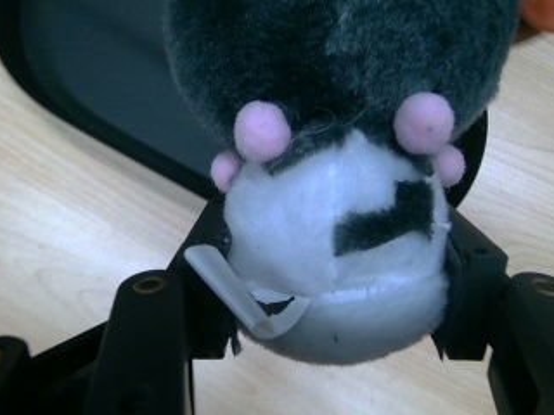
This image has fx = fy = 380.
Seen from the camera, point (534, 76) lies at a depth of 233 mm.
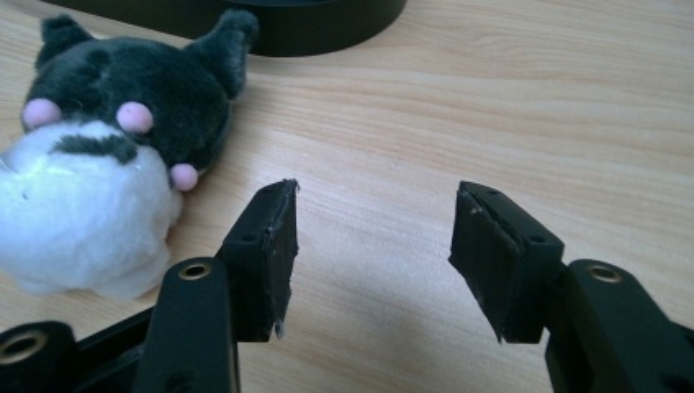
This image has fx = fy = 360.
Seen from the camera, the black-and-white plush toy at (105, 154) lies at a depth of 106 mm.
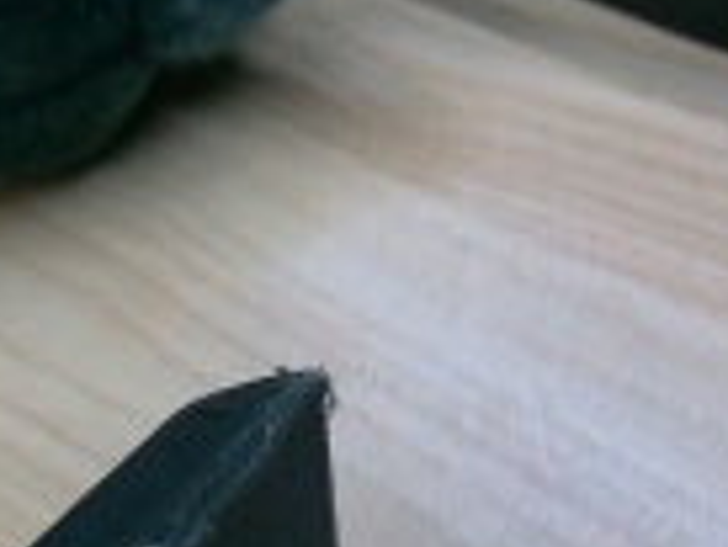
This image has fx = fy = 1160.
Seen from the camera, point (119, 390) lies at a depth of 153 mm.
